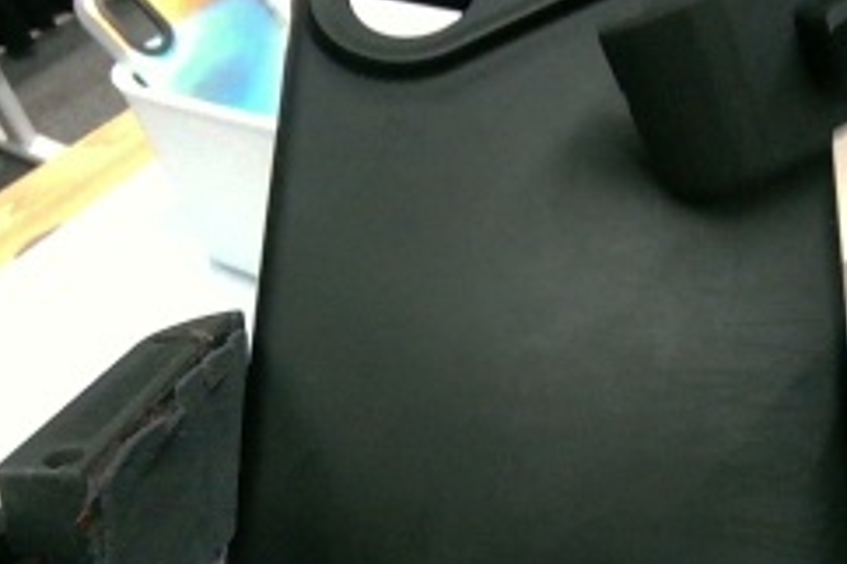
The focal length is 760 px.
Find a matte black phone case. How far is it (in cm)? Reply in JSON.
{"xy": [551, 551], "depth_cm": 8.1}
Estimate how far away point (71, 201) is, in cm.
43.9
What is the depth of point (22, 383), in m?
0.312
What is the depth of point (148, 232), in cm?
37.7
